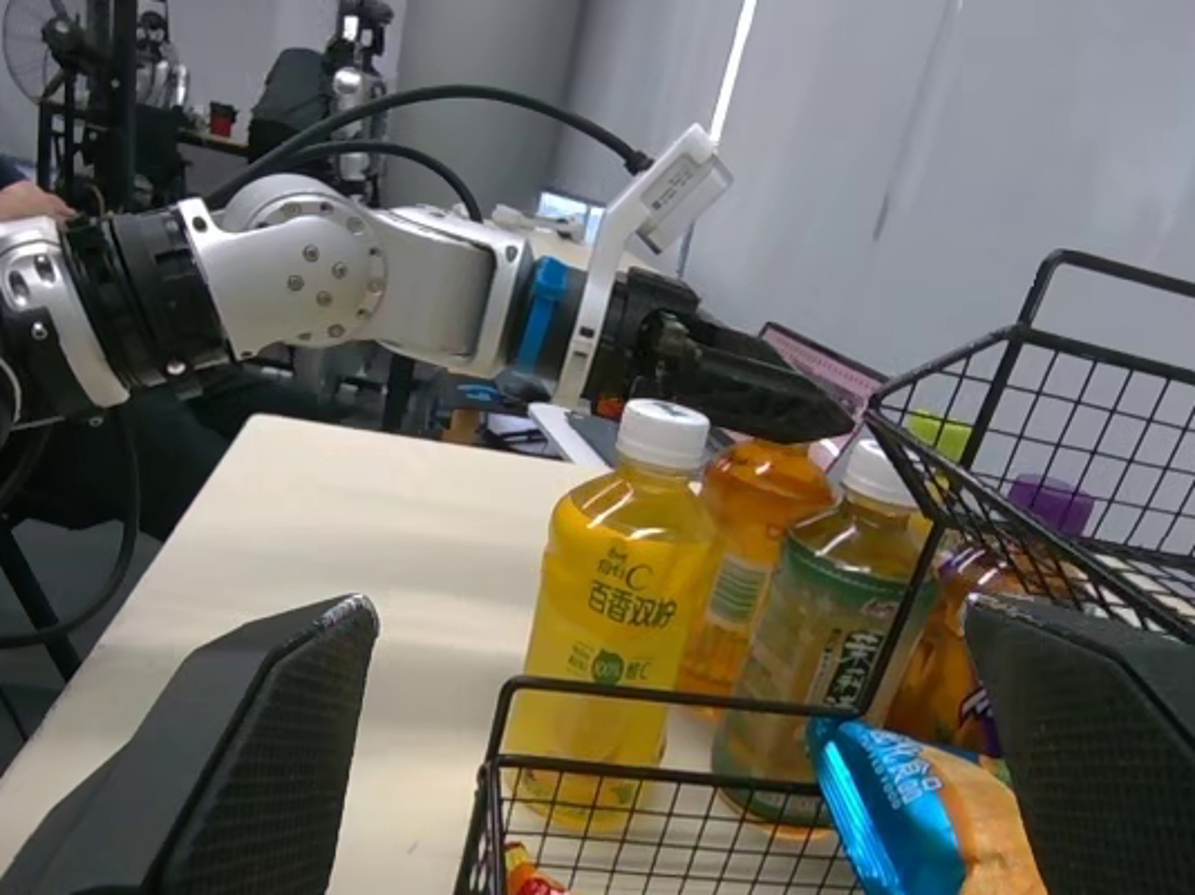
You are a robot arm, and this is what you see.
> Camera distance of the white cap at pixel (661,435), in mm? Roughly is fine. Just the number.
301
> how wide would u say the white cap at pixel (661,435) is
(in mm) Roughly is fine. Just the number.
30
